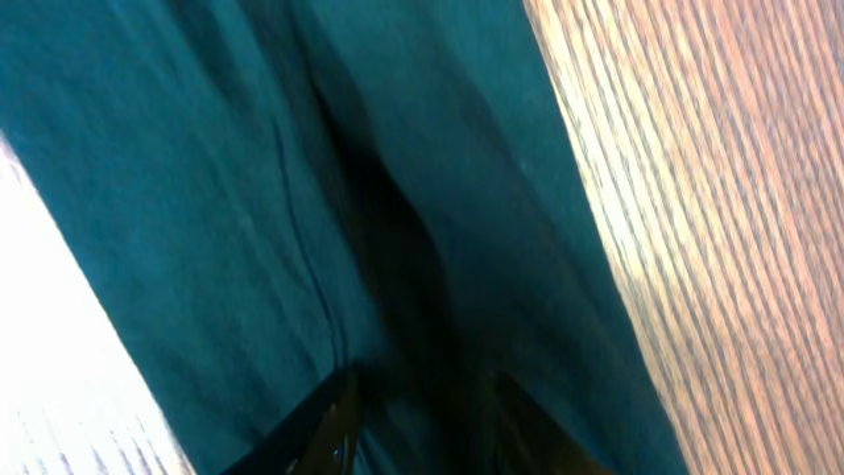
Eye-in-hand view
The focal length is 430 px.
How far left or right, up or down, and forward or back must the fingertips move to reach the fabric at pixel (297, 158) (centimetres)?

left by 3.1 cm, up by 4.3 cm, forward by 3.7 cm

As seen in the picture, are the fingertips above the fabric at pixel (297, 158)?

no

